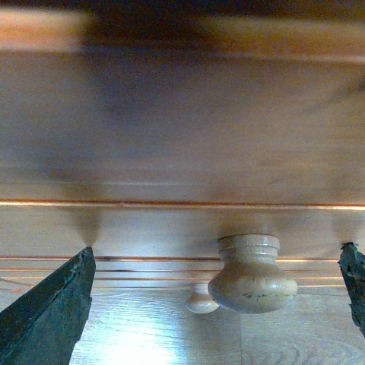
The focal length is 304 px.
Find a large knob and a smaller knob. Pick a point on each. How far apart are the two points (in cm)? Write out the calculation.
Large knob: at (251, 275), depth ≈ 8.2 cm
Smaller knob: at (201, 303), depth ≈ 22.1 cm
Difference in the image plane ≈ 6.2 cm
Depth difference = 22.1 - 8.2 = 13.9 cm
Straight-line distance = √(difference in the image plane² + depth difference²) = √(6.2² + 13.9²) = 15.2 cm
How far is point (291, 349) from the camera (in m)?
0.371
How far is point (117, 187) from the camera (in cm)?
6.2
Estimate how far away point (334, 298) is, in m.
0.394
